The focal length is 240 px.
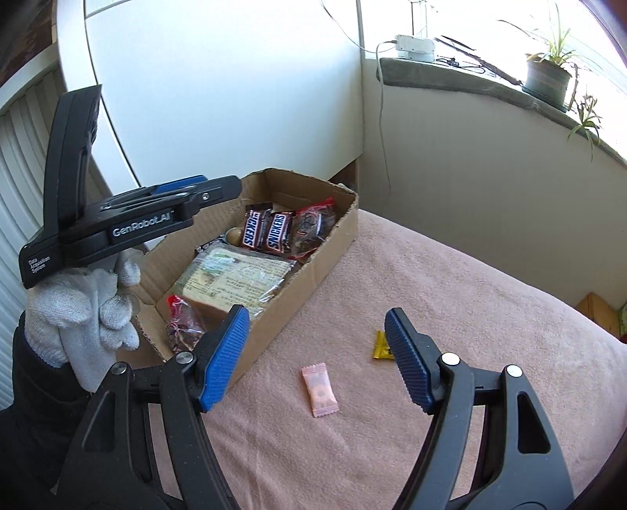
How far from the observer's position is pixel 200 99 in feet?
0.906

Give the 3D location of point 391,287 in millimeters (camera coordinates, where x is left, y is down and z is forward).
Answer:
(-84, 44, 252)

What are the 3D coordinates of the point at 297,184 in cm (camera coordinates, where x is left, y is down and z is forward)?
(2.4, -8.6, 32.4)

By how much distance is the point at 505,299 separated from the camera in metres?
0.215

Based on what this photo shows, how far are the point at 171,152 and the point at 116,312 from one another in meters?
0.249

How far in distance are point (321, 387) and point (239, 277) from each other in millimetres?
129

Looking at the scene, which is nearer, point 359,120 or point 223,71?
point 223,71

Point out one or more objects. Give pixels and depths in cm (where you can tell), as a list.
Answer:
- wrapped bread loaf (235,281): 22.1 cm
- white cabinet wall (216,98): 29.7 cm
- pink blanket (451,283): 24.4 cm
- pink candy packet (319,388): 18.5 cm
- yellow candy (382,347)
- cardboard box (337,243): 25.3 cm

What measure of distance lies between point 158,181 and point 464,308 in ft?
1.393

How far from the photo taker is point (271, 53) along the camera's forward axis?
1.061 feet

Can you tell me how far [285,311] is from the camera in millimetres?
213

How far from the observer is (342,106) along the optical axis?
1.802 feet

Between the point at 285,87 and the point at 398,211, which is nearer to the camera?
the point at 285,87

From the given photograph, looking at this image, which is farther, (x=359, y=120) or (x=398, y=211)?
(x=398, y=211)

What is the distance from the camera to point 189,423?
0.146 ft

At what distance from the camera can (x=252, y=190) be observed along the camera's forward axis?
1.131ft

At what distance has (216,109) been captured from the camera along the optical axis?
0.308 metres

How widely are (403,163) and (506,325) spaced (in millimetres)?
565
